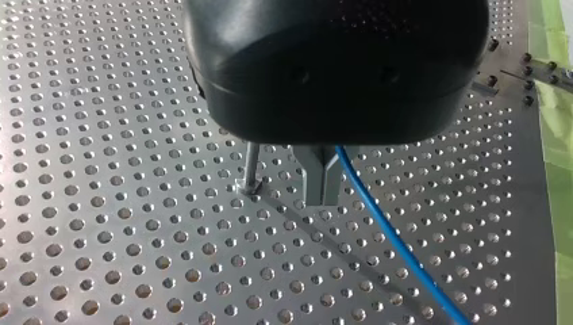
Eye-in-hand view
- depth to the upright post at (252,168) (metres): 0.282
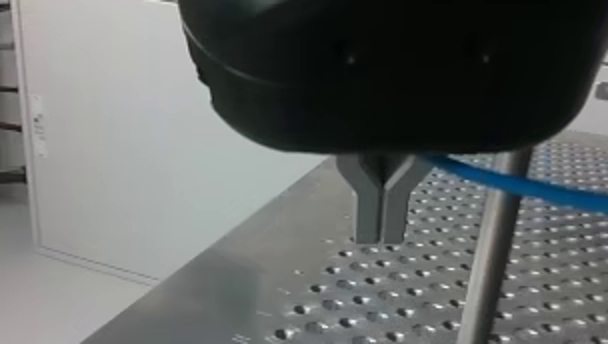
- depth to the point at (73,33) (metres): 1.387
